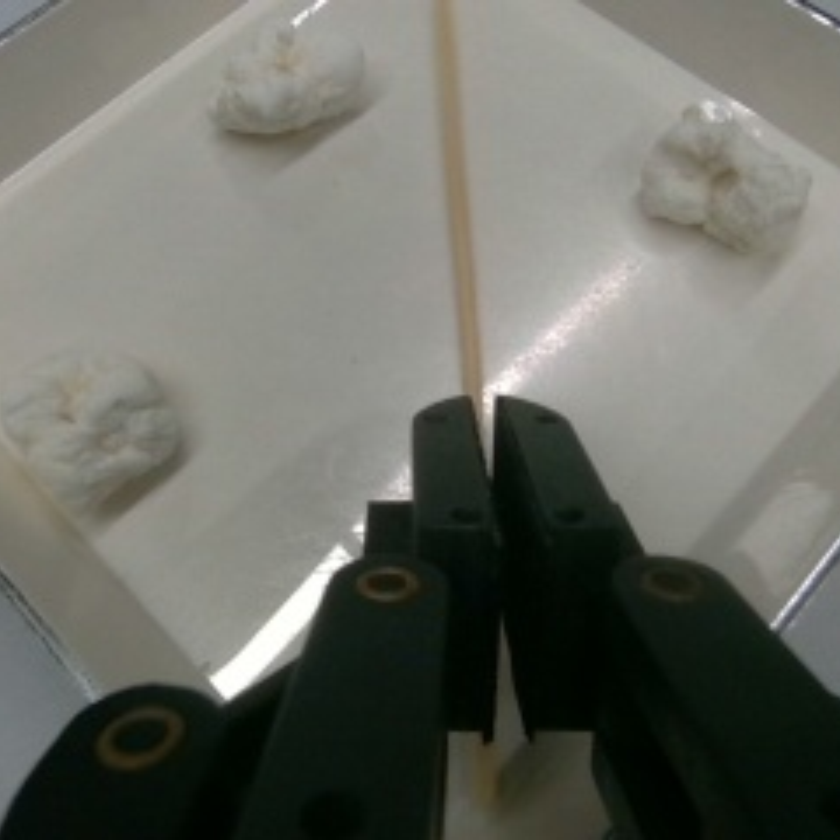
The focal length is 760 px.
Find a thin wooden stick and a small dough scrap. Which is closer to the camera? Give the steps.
Thin wooden stick: pixel (446, 50), depth ≈ 14.6 cm
Small dough scrap: pixel (89, 425), depth ≈ 10.8 cm
Depths: 10.8 < 14.6
Closer to the camera: small dough scrap
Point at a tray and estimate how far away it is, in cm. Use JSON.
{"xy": [43, 218], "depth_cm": 13.5}
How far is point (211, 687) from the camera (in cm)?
10.5
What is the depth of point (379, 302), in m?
0.127
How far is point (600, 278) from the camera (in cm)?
12.8
